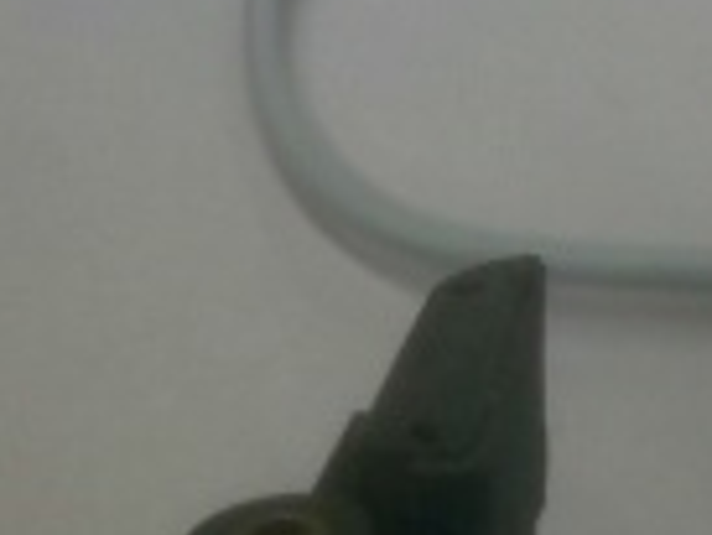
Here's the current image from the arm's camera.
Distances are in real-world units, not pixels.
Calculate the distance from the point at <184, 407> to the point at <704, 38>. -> 11.5 cm
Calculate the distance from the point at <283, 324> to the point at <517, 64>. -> 6.7 cm
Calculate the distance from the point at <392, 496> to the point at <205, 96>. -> 16.5 cm
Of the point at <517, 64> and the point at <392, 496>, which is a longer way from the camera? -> the point at <517, 64>
